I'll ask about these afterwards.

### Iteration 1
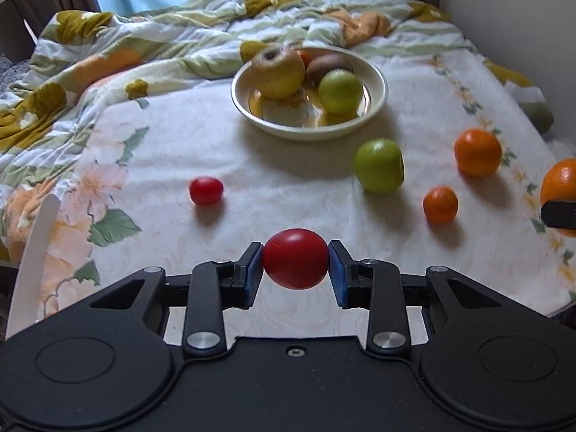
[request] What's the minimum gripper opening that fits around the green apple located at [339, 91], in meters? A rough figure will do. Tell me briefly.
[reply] I'd put it at 0.05 meters.
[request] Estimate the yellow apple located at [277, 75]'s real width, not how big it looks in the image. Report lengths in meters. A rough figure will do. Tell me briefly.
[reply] It measures about 0.07 meters.

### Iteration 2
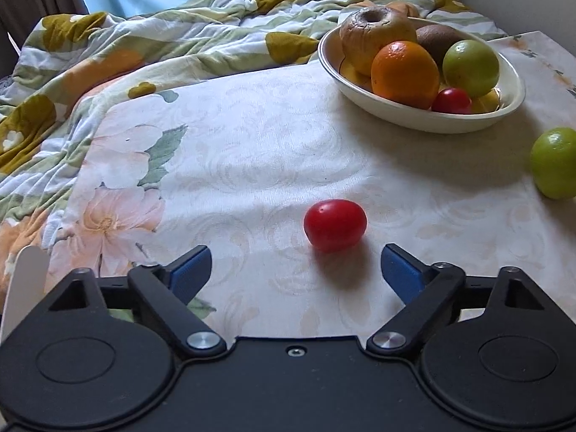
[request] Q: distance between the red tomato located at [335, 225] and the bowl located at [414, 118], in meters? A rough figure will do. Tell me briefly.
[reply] 0.10 meters
